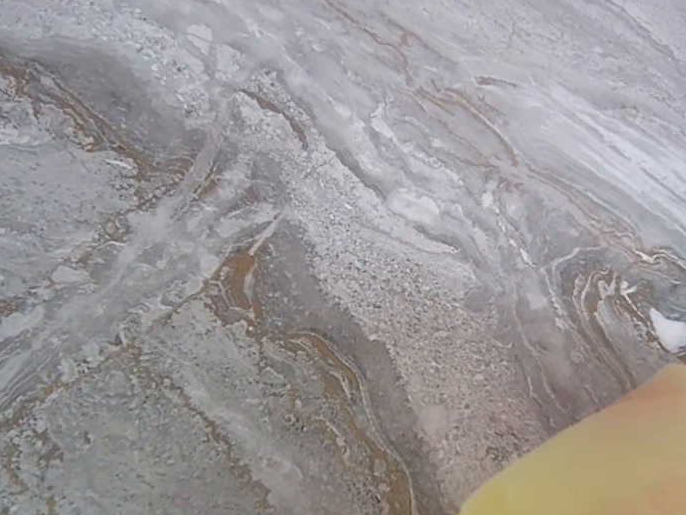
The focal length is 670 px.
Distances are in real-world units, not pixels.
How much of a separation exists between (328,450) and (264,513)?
0.030 meters

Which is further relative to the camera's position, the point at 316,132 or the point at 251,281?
the point at 316,132

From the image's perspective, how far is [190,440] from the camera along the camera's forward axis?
0.234 m

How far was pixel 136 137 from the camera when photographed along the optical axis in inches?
11.45

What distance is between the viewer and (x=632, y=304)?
299mm

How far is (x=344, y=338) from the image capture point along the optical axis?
0.264 m

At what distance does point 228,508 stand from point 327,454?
3.8 cm

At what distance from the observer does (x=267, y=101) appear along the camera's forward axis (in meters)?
0.314

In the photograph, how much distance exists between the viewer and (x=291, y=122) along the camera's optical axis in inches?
12.22

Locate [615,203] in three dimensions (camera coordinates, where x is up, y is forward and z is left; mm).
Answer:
(25, 327, -137)

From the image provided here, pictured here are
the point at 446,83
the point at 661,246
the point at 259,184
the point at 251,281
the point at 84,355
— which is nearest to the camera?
the point at 84,355

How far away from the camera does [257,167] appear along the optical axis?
29.6cm

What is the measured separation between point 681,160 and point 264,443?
0.865 feet

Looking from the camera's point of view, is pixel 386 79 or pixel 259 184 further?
pixel 386 79

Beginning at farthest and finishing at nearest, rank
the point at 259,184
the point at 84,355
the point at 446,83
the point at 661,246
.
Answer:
the point at 446,83 > the point at 661,246 > the point at 259,184 > the point at 84,355

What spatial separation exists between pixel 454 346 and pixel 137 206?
13.6 cm

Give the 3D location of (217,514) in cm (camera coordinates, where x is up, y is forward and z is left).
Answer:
(-8.0, 22.4, 4.1)

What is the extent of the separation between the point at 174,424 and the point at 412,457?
0.086 metres

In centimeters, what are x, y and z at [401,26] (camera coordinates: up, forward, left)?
(11.1, 35.7, -3.2)

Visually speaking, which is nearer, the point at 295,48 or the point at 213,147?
the point at 213,147

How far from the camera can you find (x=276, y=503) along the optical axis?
0.750 ft

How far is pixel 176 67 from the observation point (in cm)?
31.3

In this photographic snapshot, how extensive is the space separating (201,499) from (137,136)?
143mm
